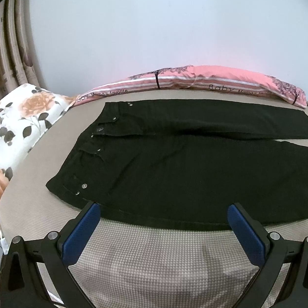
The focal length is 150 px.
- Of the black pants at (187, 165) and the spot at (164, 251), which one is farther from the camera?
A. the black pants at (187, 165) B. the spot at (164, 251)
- A. the black pants at (187, 165)
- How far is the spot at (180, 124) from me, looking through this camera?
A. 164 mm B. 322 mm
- B. 322 mm
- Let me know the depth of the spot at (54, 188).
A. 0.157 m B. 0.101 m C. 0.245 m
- C. 0.245 m
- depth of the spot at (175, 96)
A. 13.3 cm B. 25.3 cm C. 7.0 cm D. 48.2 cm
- D. 48.2 cm
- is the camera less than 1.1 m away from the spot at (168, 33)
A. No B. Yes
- B. Yes
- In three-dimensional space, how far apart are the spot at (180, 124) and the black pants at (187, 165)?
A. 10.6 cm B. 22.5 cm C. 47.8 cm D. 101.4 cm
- A. 10.6 cm
